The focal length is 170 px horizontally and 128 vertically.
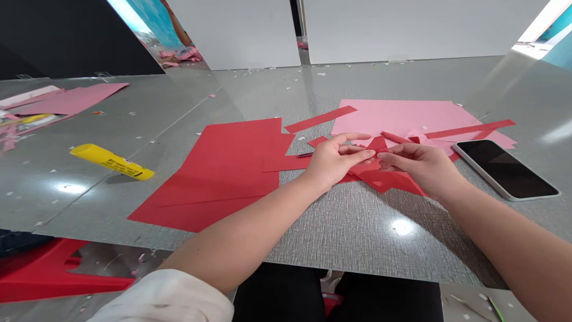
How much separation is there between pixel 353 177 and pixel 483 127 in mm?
347

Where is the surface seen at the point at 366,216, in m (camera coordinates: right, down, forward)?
(0.120, 0.110, 0.231)

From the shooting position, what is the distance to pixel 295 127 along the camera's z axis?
429mm

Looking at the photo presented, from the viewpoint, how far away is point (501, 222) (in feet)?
0.409

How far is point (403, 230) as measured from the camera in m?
0.205

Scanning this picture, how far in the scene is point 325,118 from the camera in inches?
16.94

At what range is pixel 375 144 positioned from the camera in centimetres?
21.7

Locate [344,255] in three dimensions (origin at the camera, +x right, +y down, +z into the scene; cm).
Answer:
(7.5, 16.1, 20.4)

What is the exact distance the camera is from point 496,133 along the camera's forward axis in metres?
0.278

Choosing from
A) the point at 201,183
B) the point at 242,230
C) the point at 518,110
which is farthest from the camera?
the point at 518,110

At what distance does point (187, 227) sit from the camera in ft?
0.957

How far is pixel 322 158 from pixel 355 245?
0.159 meters

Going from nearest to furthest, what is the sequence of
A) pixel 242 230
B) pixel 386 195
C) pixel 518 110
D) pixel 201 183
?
pixel 242 230 → pixel 386 195 → pixel 201 183 → pixel 518 110

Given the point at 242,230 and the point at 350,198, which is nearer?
the point at 242,230

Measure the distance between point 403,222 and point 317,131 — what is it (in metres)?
0.298

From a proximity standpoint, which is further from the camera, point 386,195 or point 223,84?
point 223,84

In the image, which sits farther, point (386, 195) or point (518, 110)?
point (518, 110)

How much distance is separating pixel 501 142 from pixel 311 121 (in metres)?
0.405

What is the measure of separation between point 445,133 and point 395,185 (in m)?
0.219

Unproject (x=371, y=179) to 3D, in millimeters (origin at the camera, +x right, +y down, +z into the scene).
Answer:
(149, 44, 269)

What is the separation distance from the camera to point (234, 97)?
627 millimetres

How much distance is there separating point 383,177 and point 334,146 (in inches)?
5.11

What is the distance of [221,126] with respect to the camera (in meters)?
0.488
